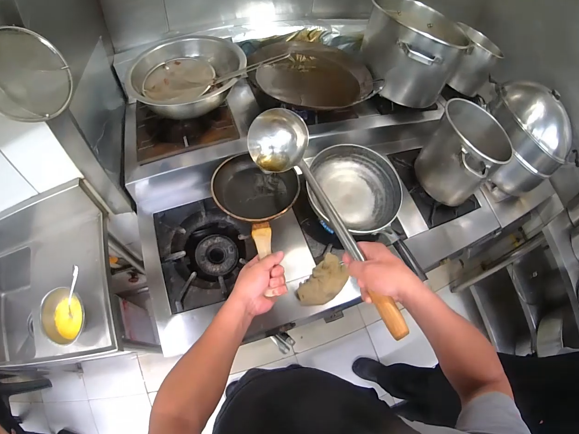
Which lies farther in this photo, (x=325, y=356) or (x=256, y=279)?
(x=325, y=356)

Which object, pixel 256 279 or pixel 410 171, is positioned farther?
pixel 410 171

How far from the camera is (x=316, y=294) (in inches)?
26.88

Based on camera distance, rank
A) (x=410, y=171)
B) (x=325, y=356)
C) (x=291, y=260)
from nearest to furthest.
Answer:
(x=291, y=260) < (x=410, y=171) < (x=325, y=356)

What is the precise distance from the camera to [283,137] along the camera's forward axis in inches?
25.69

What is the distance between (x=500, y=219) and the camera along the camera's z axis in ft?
3.031

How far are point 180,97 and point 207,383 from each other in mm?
757

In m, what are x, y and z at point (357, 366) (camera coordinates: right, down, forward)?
(0.362, 0.774, 1.311)

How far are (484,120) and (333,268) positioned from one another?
0.741 metres

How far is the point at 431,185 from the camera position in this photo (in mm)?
884

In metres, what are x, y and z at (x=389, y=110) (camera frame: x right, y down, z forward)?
(0.369, -0.390, 0.944)

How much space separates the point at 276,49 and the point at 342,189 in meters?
0.553

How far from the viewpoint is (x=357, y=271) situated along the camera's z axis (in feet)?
1.406

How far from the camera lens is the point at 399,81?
0.886 m

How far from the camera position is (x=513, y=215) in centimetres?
93.4

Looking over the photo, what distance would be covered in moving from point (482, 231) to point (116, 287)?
1583mm

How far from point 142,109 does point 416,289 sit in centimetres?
96.9

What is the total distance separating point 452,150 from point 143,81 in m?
0.960

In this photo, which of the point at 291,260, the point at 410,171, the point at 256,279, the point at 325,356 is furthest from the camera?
the point at 325,356

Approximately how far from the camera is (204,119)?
0.860m

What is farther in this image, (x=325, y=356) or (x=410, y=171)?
(x=325, y=356)

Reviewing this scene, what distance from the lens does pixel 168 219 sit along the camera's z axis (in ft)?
2.580

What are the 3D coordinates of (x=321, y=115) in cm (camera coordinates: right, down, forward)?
(11.3, -35.1, 94.1)
